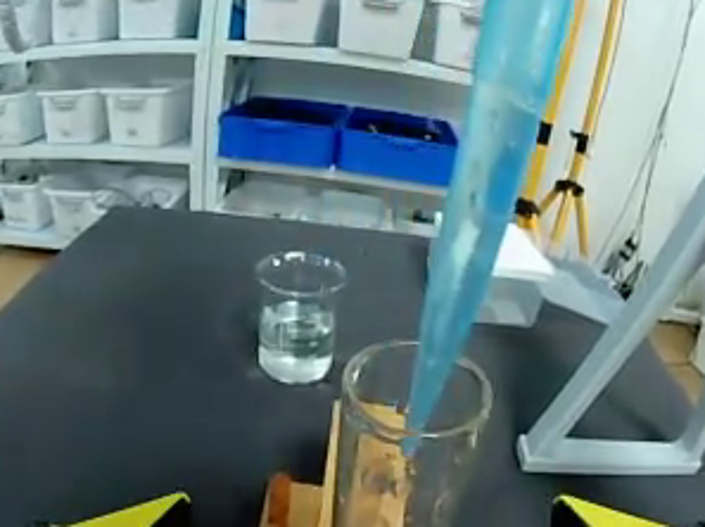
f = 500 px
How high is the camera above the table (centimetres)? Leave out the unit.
25.0
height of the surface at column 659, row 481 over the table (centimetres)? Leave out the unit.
0.0
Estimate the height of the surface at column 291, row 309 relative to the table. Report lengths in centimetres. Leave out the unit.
6.6
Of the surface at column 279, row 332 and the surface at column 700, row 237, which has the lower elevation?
surface at column 279, row 332
